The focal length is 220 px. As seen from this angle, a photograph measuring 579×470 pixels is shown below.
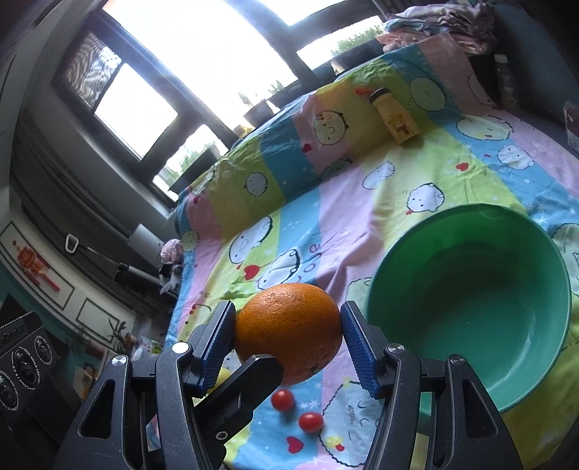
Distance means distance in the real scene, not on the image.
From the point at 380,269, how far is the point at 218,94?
4.486ft

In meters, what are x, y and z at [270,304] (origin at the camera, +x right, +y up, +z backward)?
(-0.008, -0.027, -0.104)

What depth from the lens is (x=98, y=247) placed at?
123.6 centimetres

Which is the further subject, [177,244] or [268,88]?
[268,88]

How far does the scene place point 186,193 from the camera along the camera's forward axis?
2.596 ft

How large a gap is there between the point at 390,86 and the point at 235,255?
0.627 m

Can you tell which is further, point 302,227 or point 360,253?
point 302,227

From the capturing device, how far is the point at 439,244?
22.0cm

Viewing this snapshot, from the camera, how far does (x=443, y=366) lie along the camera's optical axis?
6.5 cm

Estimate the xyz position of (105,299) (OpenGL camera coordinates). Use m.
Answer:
(-2.039, -0.577, -1.829)

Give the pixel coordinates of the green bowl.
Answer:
(482, 301)

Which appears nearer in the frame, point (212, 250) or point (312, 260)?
point (312, 260)

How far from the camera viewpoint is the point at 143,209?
128.1 centimetres

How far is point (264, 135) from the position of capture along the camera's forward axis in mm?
605

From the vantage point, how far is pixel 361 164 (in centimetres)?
48.3

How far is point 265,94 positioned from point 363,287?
4.263 ft

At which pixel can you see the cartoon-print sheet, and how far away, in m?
(326, 217), 0.440 m

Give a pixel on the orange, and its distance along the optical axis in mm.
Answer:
(288, 333), 96 mm

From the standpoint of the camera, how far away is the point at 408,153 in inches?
15.88

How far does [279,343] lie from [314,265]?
0.921 feet
